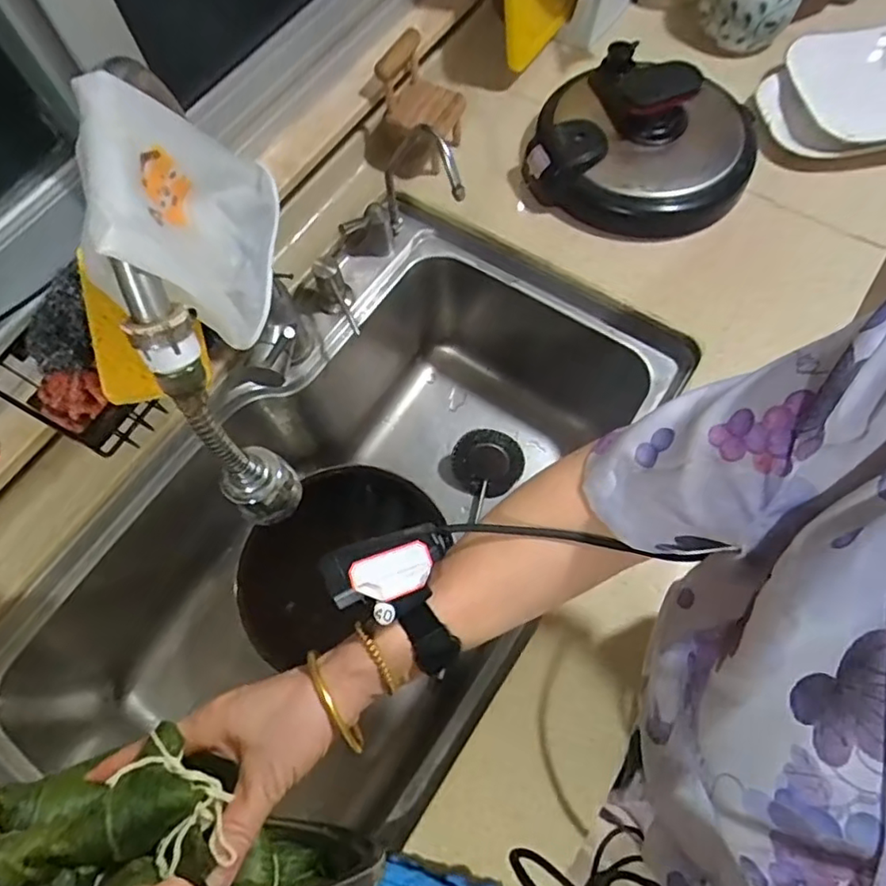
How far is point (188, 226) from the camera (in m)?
0.318
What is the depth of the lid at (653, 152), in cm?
68.1
